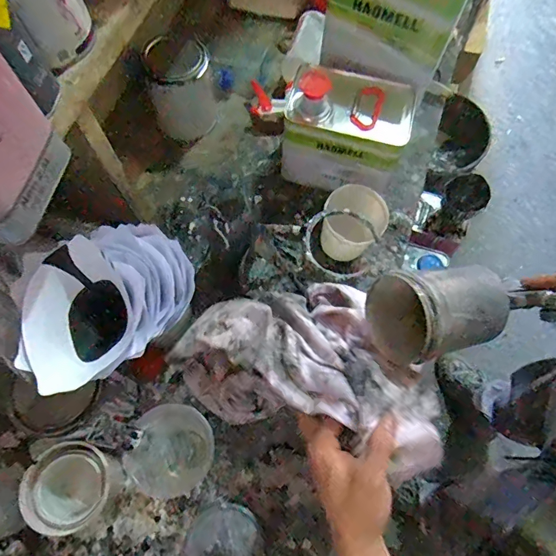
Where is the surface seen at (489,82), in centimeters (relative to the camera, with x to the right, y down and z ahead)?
(83.4, -77.0, 165.2)

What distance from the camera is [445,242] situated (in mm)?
858

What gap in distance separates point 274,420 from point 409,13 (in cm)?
55.8

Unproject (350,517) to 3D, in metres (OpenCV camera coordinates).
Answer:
(0.061, 0.202, 0.352)

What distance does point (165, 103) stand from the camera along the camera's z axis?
693 millimetres

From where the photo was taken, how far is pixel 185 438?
0.544m

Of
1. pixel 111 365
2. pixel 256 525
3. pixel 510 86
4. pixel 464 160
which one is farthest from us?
pixel 510 86

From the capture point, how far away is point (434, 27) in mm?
537

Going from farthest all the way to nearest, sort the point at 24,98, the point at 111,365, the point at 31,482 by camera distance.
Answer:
the point at 31,482 → the point at 111,365 → the point at 24,98

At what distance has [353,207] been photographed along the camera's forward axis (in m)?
0.624

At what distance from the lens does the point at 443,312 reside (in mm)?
381

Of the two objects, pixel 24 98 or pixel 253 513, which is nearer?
pixel 24 98

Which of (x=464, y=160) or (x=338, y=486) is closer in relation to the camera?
(x=338, y=486)

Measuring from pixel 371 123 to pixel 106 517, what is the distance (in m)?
0.615

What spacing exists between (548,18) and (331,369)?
2067 mm

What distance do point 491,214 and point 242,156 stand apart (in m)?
1.080

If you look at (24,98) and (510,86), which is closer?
(24,98)

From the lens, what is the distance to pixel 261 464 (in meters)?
0.553

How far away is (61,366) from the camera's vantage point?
0.408 m

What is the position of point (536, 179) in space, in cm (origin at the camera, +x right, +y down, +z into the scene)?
(93.9, -35.7, 151.9)

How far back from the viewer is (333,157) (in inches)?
24.51

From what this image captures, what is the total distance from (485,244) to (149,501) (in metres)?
1.306

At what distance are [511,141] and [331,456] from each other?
1.614 metres
